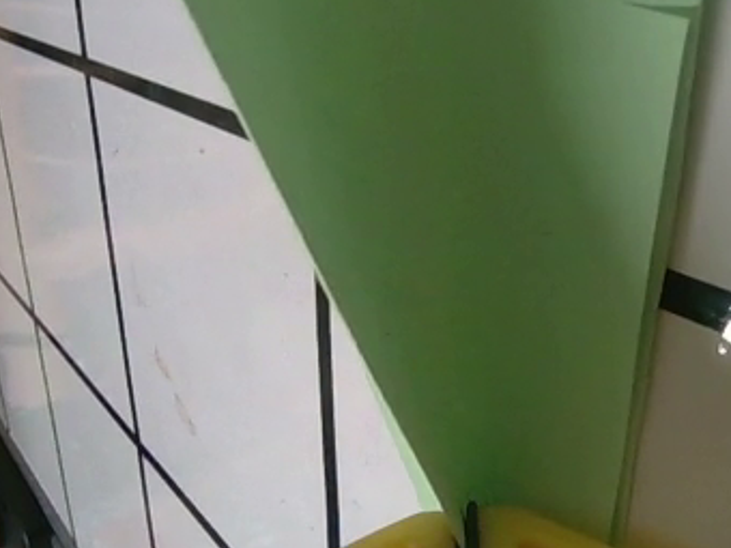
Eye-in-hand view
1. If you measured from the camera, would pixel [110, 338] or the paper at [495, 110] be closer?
The paper at [495, 110]
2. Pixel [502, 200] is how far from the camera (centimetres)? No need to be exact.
Approx. 8 cm
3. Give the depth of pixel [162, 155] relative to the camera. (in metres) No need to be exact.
Approx. 0.17 m
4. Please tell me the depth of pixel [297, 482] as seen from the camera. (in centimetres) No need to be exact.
Approx. 15 cm
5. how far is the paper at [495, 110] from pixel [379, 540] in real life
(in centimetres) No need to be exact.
Approx. 4 cm
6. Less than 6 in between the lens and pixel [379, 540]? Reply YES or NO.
YES
